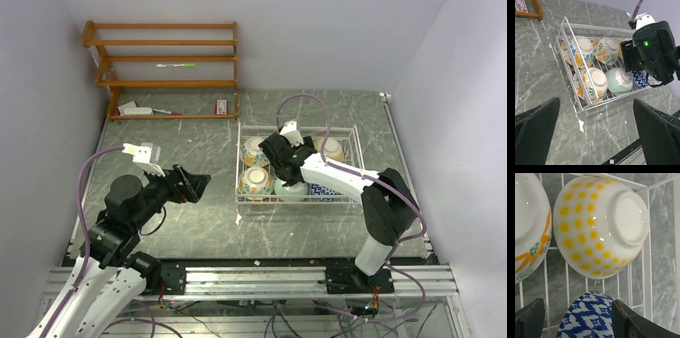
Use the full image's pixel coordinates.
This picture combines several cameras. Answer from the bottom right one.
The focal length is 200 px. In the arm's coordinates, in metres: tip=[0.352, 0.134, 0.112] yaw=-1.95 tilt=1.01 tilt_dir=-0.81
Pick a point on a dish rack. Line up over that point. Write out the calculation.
Dish rack: pixel (679, 250)
Where the gripper would land: (533, 292)
Gap right in the picture ~ 0.155 m
Gap up in the picture ~ 0.053 m
Picture right, in the arm's axes = (cos(yaw), sin(yaw)) = (cos(-1.95), sin(-1.95)) = (-0.370, -0.929)
Picture up, in the arm's axes = (-sin(yaw), cos(yaw)) = (0.929, -0.370)
Move = gap right * picture right + gap up * picture up = 0.155 * (-0.370, -0.929) + 0.053 * (0.929, -0.370) = (-0.008, -0.164) m
Goal = tip + move = (0.352, 0.134) + (-0.008, -0.164) = (0.344, -0.030) m
Length of the move = sqrt((-0.008)**2 + (-0.164)**2) = 0.164 m
Lined up before the move (within 0.02 m)? 0.164 >= 0.02, so no
